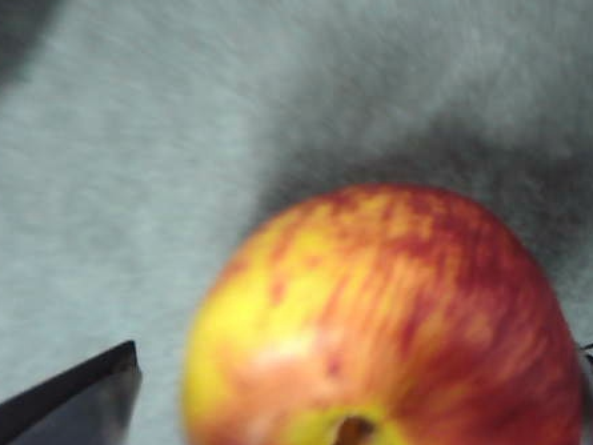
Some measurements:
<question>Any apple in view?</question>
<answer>Yep.</answer>
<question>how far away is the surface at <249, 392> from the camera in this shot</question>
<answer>9.7 cm.</answer>
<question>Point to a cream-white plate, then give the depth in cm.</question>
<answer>Not in this picture.</answer>
